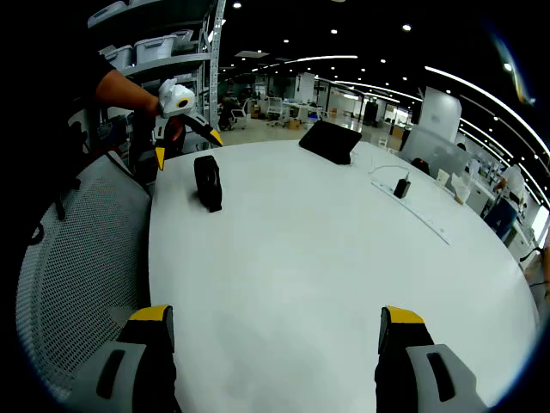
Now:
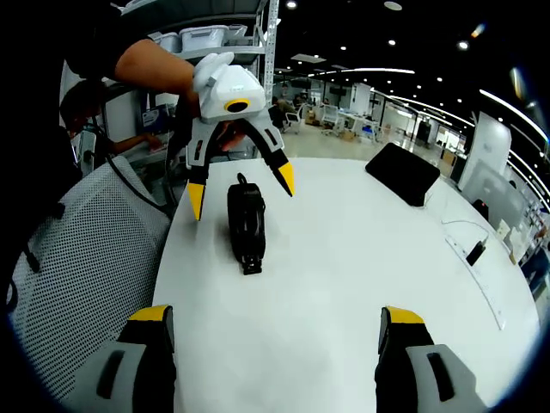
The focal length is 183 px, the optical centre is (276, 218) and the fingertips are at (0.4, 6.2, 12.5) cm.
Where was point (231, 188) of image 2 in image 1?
[196, 160]
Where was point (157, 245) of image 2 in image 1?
[144, 214]
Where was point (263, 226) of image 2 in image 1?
[219, 178]
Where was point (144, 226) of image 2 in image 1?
[134, 199]
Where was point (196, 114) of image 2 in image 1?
[158, 114]
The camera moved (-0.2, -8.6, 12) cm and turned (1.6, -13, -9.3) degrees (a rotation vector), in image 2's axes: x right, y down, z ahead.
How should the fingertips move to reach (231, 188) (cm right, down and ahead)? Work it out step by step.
In image 1: (196, 160)
Lens distortion: too large to triangulate
Depth by eye: about 23.5 cm
Right of the camera: about -6.0 cm
Down from the camera: about -4.0 cm
From the fingertips = (right, down, depth) - fingertips = (-6.0, -4.0, 23.5) - (0.4, 6.2, 12.5) = (-6.4, -10.2, 11.0) cm
Between the fingers? no
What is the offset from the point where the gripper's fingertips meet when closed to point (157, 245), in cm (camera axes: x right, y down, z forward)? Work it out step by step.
In image 1: (144, 214)
Lens distortion: too large to triangulate
Depth by eye: about 26.6 cm
Right of the camera: about -20.6 cm
Down from the camera: about 4.8 cm
From the fingertips = (right, down, depth) - fingertips = (-20.6, 4.8, 26.6) - (0.4, 6.2, 12.5) = (-21.0, -1.4, 14.1) cm
Between the fingers? no
